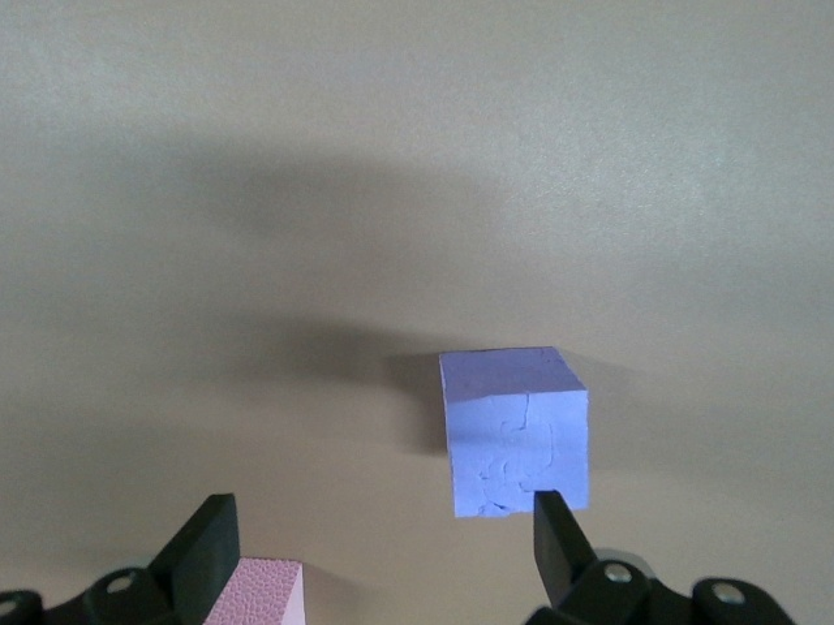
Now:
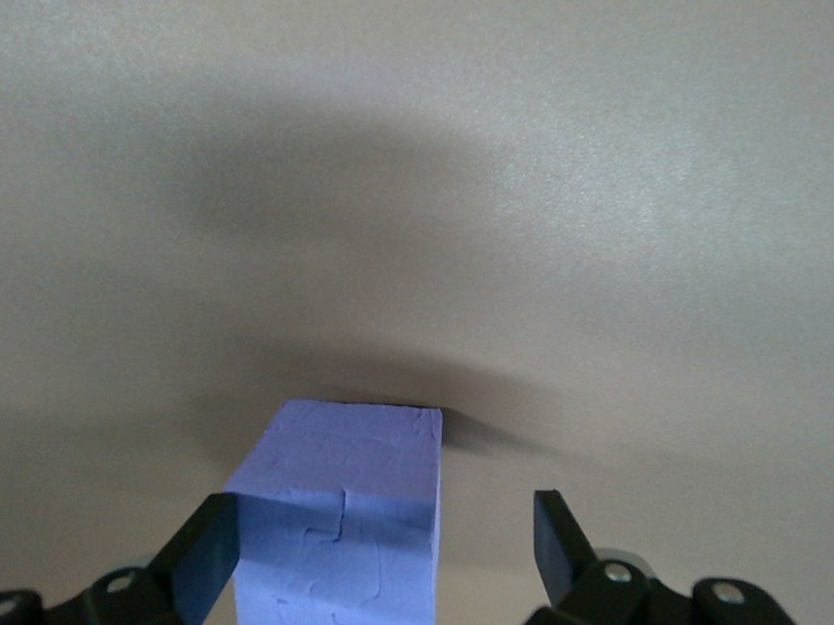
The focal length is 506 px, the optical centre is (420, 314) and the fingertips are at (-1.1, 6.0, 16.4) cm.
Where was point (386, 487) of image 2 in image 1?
[552, 388]
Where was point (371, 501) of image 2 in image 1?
[546, 397]
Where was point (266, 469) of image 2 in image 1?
[465, 388]
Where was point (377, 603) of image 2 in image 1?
[550, 470]
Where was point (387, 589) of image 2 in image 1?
[557, 459]
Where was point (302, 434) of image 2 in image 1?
[471, 369]
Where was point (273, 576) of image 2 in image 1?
[479, 460]
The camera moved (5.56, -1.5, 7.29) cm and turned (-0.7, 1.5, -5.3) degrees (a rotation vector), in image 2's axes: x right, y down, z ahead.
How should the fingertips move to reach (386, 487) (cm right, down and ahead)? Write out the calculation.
Same point in image 1: (552, 388)
Lens distortion: small
Corrected for the turn = (552, 388) rotated by (0.7, -1.5, 5.3) degrees = (531, 392)
Parallax in x = 531 - 386 = 145 px
Pixels from centre = 531 - 420 = 111 px
Depth = (focal length × move right - pixels from centre × move ahead) / parallax = (506 × 5.56 - 111 × 7.29) / 145 = (2813.36 - 809.19) / 145 = 2004.17 / 145 = 13.8 cm
Right of the camera = (x - centre x) × depth / focal length = (386 - 420) × 13.8 / 506 = -0.9 cm
Down from the camera = (y - centre y) × depth / focal length = (487 - 314) × 13.8 / 506 = 4.7 cm
From the fingertips = (right, down, depth) - fingertips = (-0.9, 4.7, 13.8) - (-1.1, 6.0, 16.4) = (0.2, -1.3, -2.6) cm
Between the fingers? maybe
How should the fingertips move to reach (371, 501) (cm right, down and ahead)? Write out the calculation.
Same point in image 1: (546, 397)
Lens distortion: small
Corrected for the turn = (546, 397) rotated by (0.7, -1.5, 5.3) degrees = (524, 401)
Parallax in x = 524 - 371 = 153 px
Pixels from centre = 524 - 420 = 104 px
Depth = (focal length × move right - pixels from centre × move ahead) / parallax = (506 × 5.56 - 104 × 7.29) / 153 = (2813.36 - 758.16) / 153 = 2055.2 / 153 = 13.4 cm
Right of the camera = (x - centre x) × depth / focal length = (371 - 420) × 13.4 / 506 = -1.3 cm
Down from the camera = (y - centre y) × depth / focal length = (501 - 314) × 13.4 / 506 = 5.0 cm
From the fingertips = (right, down, depth) - fingertips = (-1.3, 5.0, 13.4) - (-1.1, 6.0, 16.4) = (-0.2, -1.0, -3.0) cm
Between the fingers? maybe
